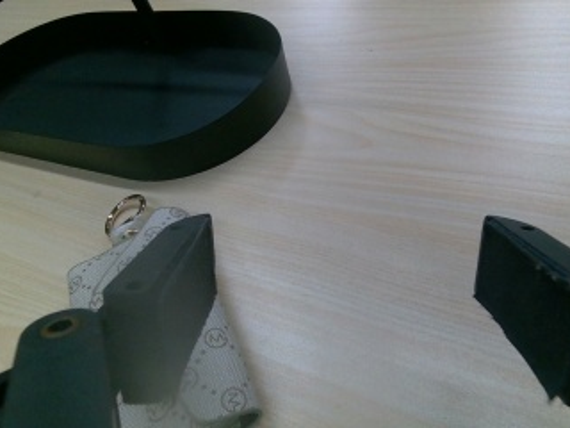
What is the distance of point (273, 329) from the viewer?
169 mm

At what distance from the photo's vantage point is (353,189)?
206 mm

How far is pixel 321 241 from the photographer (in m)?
0.191

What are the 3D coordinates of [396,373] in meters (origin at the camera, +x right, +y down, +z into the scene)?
(0.043, 0.061, 0.145)

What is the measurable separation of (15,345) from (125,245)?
7.3cm

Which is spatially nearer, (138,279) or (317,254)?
(138,279)

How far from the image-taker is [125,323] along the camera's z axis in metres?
0.070

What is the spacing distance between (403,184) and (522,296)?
0.425 feet

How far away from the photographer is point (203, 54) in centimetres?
32.9

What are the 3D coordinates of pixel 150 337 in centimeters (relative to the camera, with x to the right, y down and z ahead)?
(-2.4, 2.2, 7.1)

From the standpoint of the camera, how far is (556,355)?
0.066 m

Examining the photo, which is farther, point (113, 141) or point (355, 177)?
point (113, 141)

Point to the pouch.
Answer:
(202, 355)

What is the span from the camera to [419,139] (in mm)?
217

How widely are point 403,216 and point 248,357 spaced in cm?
9.7

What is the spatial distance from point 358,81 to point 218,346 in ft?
0.652

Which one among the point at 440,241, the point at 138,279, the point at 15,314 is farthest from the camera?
the point at 15,314

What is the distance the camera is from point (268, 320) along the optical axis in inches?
6.79
